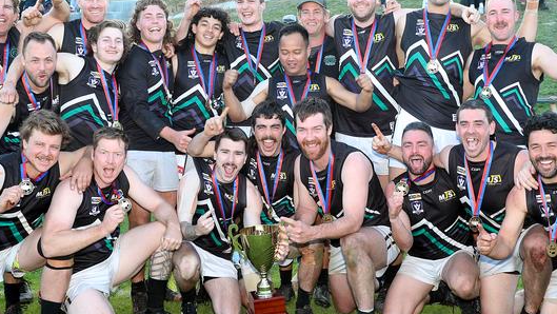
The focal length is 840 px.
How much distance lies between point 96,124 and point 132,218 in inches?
31.4

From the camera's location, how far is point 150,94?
6.58 meters

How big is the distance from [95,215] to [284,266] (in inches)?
61.3

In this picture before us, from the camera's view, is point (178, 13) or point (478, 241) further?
point (178, 13)

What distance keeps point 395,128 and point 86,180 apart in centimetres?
256

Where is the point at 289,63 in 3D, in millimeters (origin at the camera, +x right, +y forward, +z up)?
(82, 6490, 723)

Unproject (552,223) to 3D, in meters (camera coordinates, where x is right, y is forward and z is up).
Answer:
(1.77, 5.43, -0.43)

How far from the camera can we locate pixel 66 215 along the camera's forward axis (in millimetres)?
5445

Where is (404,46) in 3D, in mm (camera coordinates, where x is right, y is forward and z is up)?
(1015, 6720, 884)

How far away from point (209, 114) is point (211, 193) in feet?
3.14

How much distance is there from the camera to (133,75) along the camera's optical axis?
6505mm

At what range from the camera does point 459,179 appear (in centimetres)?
592

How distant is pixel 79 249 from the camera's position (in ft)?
17.6

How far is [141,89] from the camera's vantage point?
6.49 metres

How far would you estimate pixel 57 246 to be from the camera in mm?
5323

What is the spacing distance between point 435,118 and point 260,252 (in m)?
2.01

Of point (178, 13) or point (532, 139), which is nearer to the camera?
point (532, 139)

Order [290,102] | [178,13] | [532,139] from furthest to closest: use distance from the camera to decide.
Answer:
[178,13] → [290,102] → [532,139]

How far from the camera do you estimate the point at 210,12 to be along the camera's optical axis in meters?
6.77

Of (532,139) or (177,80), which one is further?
(177,80)

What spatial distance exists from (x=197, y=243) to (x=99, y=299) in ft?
3.19

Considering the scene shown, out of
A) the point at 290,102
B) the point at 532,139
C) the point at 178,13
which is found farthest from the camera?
the point at 178,13

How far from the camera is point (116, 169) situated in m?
5.56
